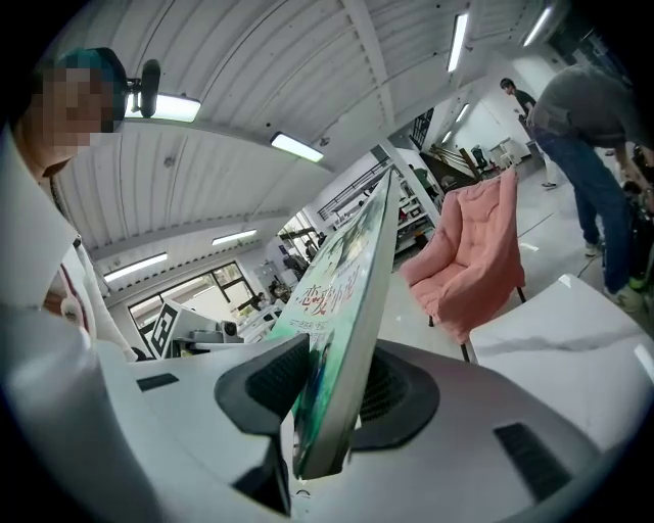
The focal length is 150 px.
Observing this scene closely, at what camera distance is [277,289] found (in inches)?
182.74

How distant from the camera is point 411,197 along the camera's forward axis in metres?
2.90

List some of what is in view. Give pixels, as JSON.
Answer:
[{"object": "book", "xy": [343, 317]}]

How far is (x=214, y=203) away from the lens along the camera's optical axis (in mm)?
2361

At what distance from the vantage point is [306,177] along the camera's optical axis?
350.8 cm

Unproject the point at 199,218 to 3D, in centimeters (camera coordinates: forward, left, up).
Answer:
(239.1, 249.7, 81.9)

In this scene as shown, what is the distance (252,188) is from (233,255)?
295.4 cm

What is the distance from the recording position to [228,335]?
0.16m

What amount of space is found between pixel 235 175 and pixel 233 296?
12.708ft

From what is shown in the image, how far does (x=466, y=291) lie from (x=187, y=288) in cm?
589.7

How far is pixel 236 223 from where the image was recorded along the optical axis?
3.20 m

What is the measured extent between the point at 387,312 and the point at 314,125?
3065 millimetres

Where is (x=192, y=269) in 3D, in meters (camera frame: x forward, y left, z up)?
(3.554, 3.926, -0.246)

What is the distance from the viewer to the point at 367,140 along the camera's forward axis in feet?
10.33

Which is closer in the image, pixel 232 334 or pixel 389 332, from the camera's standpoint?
pixel 232 334

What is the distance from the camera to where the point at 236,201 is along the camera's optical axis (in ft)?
9.11

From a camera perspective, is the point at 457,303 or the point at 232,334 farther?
the point at 457,303
